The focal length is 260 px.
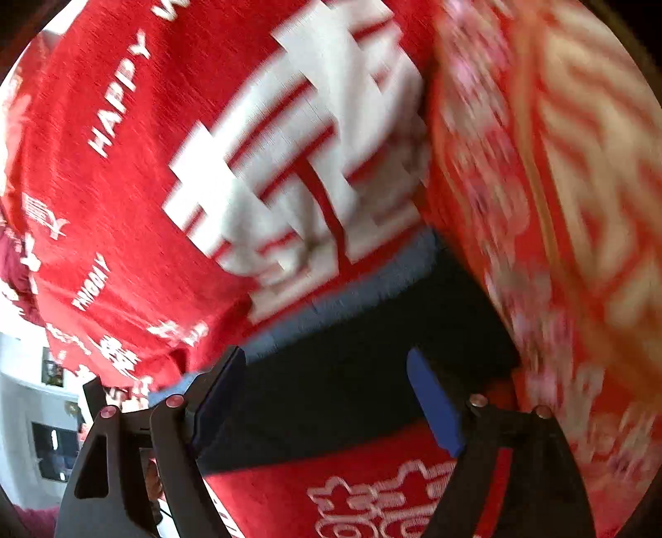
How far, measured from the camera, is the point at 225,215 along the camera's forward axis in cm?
25.7

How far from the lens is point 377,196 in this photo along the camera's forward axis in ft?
0.84

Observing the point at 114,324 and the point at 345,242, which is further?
the point at 114,324

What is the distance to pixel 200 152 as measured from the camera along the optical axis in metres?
0.21

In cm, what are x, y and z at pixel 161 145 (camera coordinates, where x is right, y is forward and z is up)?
(-17.3, 20.3, 14.4)

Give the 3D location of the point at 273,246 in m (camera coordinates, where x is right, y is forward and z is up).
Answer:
(-0.060, 0.294, 0.040)

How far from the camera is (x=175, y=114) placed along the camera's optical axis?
18.3 centimetres

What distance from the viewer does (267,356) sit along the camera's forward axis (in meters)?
0.29

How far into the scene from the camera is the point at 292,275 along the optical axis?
1.146 feet

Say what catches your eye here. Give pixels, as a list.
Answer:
- pants [352,373]

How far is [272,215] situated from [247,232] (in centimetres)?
3.8

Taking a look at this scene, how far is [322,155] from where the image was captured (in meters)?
0.22

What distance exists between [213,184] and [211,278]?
13.6 centimetres

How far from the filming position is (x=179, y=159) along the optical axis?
21.8 cm

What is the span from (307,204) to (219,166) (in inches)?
3.95

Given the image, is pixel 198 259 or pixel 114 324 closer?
pixel 198 259

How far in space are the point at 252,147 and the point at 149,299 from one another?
1.054 ft

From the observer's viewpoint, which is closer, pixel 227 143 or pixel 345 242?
pixel 227 143
